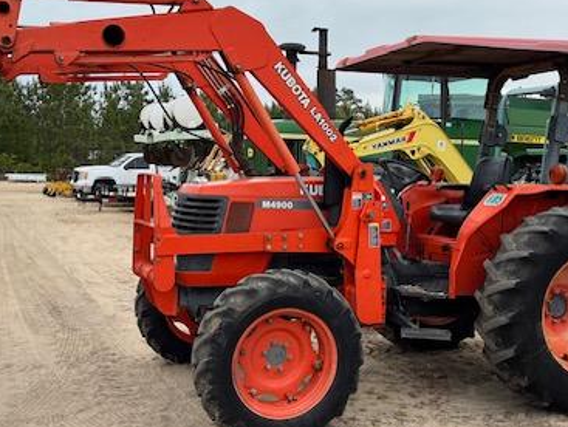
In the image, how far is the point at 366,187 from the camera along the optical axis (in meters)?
5.23

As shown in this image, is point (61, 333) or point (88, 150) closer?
point (61, 333)

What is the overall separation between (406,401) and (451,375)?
2.69 ft

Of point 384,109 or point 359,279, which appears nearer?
point 359,279

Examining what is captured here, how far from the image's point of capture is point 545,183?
5.82 metres

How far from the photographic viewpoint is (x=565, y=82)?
5874mm

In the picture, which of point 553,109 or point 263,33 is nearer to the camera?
point 263,33

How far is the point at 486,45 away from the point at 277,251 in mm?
2003

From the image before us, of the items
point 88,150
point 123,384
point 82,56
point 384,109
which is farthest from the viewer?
point 88,150

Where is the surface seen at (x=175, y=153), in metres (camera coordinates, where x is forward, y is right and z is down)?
(21.35, -2.85, -1.57)

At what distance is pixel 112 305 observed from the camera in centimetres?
872

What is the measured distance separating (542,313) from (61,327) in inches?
177

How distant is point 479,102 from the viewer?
8235 millimetres

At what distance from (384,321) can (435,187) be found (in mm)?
1375

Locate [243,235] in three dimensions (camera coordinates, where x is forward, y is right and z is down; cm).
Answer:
(517, -26, 14)

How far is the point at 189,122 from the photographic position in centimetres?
1791

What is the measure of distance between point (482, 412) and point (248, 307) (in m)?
1.81

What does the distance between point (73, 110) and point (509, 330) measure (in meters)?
47.9

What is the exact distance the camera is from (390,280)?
18.4 feet

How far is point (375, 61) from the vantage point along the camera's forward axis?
637 centimetres

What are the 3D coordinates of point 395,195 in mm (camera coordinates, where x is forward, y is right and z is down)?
(6056, 824, -134)

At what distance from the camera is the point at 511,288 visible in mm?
4998

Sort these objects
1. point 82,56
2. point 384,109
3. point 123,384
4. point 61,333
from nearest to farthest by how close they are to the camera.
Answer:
1. point 82,56
2. point 123,384
3. point 61,333
4. point 384,109
